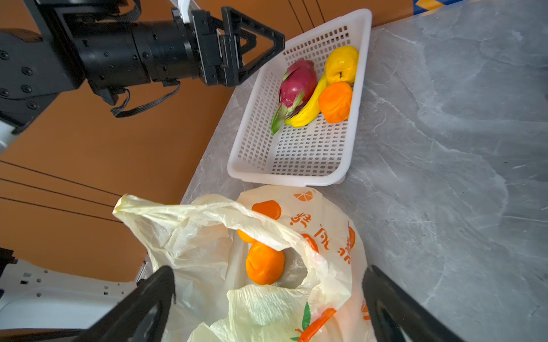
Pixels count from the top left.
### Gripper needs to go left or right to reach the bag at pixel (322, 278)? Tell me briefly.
Right, that's it.

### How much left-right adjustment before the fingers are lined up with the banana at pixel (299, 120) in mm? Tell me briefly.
Something like 82 mm right.

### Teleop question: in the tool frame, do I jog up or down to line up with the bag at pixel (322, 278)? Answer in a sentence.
In the gripper's frame, pointing straight at the bag at pixel (322, 278) requires the gripper to move down.

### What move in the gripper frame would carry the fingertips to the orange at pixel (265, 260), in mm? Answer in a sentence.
It's 1 mm left, 208 mm down and 173 mm forward in the gripper's frame.

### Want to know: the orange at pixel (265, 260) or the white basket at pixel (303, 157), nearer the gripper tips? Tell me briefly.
The orange.

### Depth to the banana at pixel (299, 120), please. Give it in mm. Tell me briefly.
Roughly 456 mm.

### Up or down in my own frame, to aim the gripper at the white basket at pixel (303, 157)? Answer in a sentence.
The gripper should go down.

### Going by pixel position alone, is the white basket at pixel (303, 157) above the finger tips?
Yes.

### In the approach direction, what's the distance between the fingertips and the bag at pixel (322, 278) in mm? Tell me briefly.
Roughly 76 mm.

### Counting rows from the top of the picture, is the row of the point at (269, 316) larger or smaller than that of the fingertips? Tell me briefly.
The row number is larger for the point at (269, 316).

